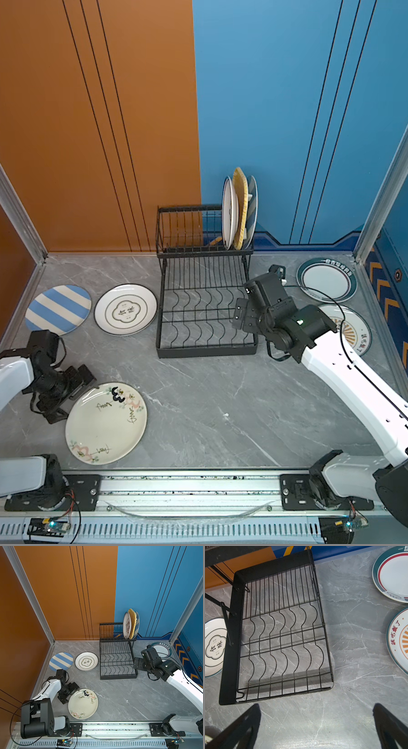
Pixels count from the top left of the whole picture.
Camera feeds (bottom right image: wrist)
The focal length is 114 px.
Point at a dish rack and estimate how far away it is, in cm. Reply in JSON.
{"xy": [230, 669], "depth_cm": 32.0}
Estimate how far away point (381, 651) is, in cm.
31.7
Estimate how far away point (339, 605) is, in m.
0.376
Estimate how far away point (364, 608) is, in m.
0.359
